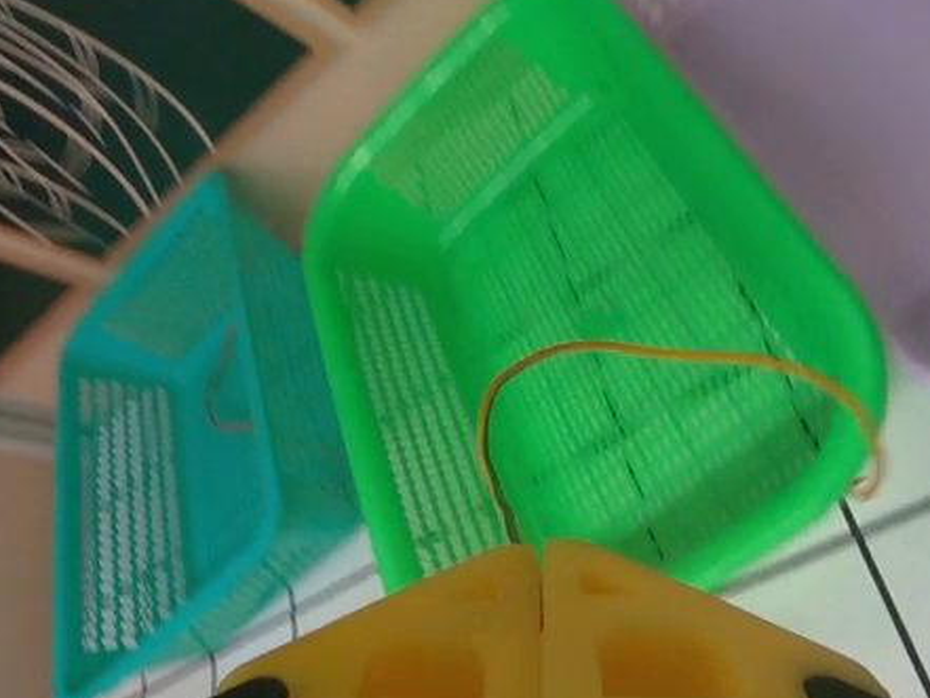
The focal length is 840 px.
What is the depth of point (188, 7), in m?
0.575
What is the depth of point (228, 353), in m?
0.767
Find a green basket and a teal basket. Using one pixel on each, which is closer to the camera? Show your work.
Green basket: pixel (549, 190), depth ≈ 57.2 cm
Teal basket: pixel (207, 490), depth ≈ 71.7 cm
Compare the depths: 57.2 < 71.7
Answer: green basket
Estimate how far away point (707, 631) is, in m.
0.071
